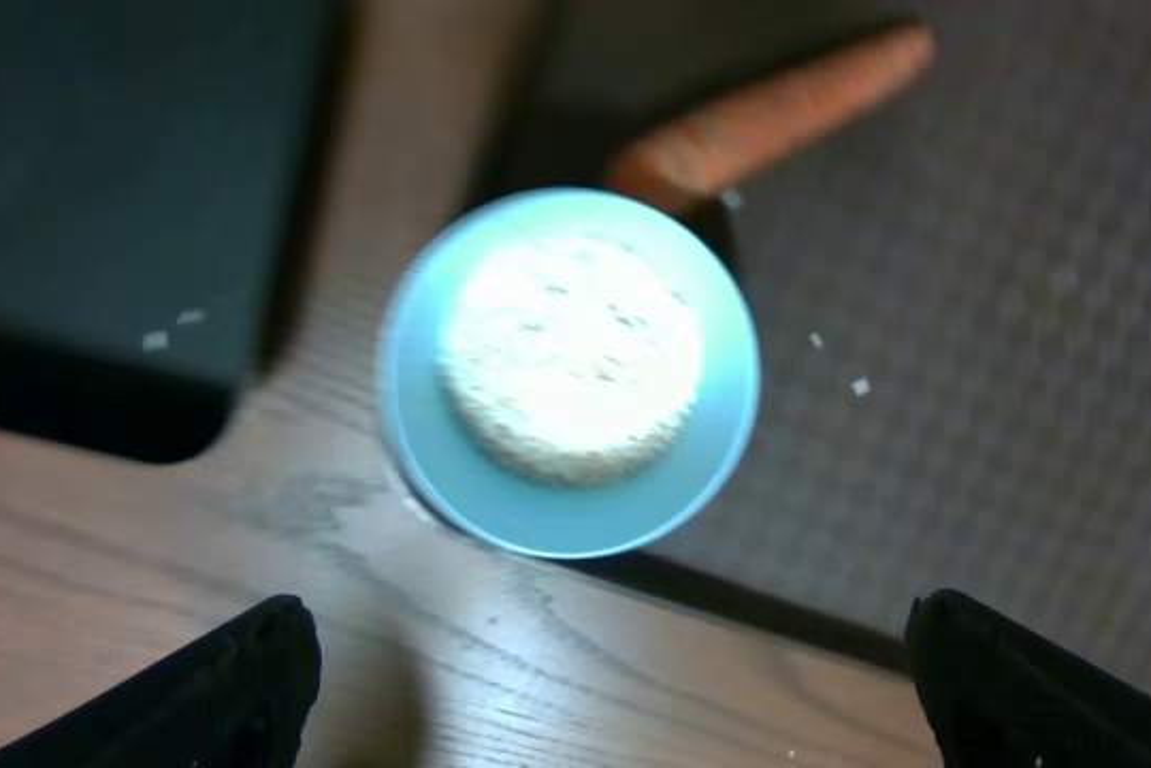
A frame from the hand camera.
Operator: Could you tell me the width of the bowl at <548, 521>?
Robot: 12.2 centimetres.
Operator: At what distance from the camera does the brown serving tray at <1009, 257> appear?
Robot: 28.1 centimetres.
